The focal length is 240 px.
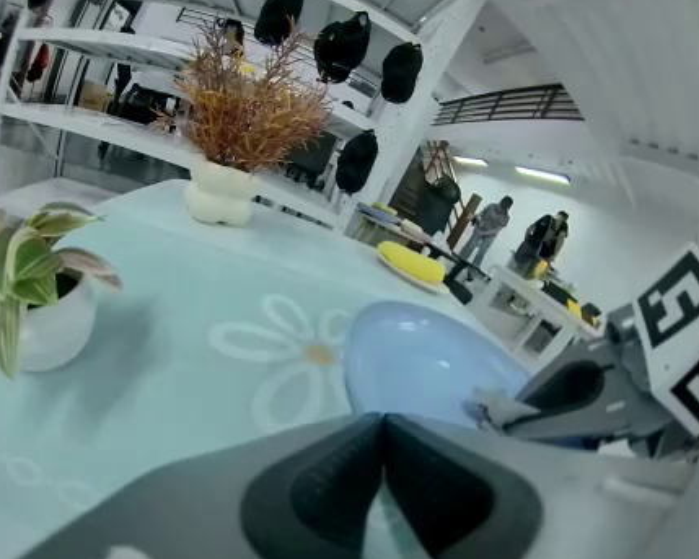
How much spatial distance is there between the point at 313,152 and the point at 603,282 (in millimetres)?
3975

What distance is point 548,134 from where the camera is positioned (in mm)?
2756

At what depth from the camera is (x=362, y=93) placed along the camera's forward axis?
13.101ft

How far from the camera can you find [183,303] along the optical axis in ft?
0.57

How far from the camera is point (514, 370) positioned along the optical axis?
25.0 centimetres

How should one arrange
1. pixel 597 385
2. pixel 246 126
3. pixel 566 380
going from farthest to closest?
pixel 246 126
pixel 566 380
pixel 597 385

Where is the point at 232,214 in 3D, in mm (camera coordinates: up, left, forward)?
(93, 167, 333)

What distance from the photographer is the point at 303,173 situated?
166.3 centimetres

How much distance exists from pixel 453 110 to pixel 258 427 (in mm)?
6400

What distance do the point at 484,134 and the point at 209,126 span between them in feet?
17.50

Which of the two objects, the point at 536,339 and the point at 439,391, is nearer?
the point at 439,391

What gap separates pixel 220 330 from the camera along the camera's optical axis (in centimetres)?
17.0

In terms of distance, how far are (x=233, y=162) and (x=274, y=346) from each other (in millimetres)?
256

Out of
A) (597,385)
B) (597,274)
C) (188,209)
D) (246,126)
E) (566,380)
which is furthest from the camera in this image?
(597,274)

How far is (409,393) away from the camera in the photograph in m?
0.19

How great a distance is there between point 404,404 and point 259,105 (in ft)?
1.13

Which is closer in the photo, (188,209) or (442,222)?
(188,209)

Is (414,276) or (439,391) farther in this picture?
(414,276)

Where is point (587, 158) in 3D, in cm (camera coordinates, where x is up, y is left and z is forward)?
(185.8, -343.4, 245.0)

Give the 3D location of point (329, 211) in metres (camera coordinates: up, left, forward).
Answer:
(0.306, 0.089, 1.081)

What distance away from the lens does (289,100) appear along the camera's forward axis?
0.26 m

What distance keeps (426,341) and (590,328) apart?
1248mm

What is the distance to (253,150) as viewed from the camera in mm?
291
